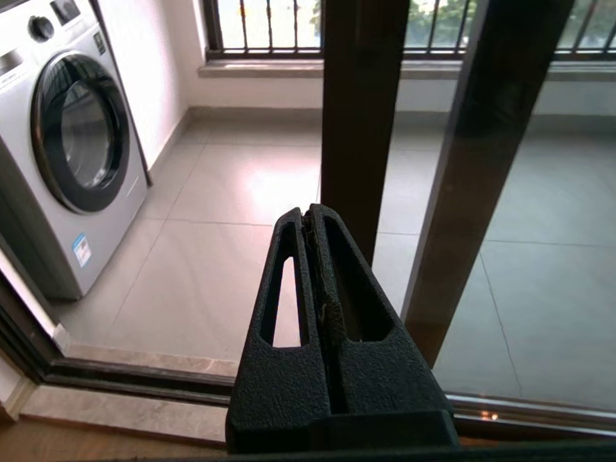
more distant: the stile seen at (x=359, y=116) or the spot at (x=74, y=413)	The spot at (x=74, y=413)
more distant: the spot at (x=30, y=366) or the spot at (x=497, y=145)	The spot at (x=30, y=366)
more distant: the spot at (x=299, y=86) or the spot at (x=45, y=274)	The spot at (x=299, y=86)
